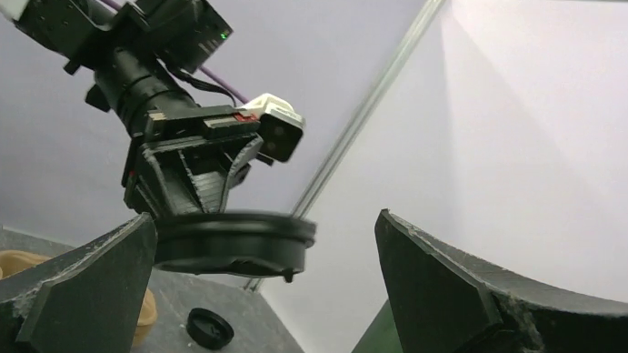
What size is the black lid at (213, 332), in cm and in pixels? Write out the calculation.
Physical size ≈ 8.9 cm
Edges: (188, 316), (228, 343)
Apparent size = √((228 - 188)² + (343 - 316)²) = 48 px
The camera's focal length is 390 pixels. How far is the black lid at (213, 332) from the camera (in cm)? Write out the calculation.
Distance from the camera = focal length · physical size / apparent size = 390 · 8.9 / 48 = 72.3 cm
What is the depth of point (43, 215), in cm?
76.0
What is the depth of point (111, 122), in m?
0.75
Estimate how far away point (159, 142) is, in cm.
25.9
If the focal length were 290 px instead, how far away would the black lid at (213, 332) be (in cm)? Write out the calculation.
Distance from the camera = focal length · physical size / apparent size = 290 · 8.9 / 48 = 53.8 cm
